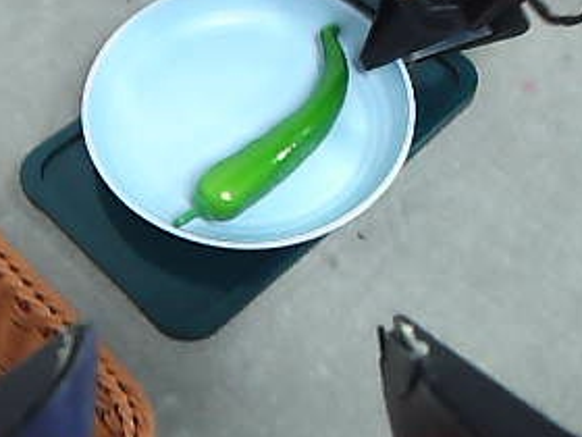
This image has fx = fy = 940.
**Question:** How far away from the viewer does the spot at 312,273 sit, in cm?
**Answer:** 53.8 cm

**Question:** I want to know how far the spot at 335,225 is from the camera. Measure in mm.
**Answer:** 532 mm

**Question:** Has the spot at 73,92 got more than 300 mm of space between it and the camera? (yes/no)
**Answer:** yes

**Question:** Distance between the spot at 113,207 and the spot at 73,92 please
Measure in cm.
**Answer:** 9.4 cm

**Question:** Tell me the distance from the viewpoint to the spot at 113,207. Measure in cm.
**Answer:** 55.1 cm

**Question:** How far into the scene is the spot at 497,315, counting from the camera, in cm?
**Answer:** 52.9 cm

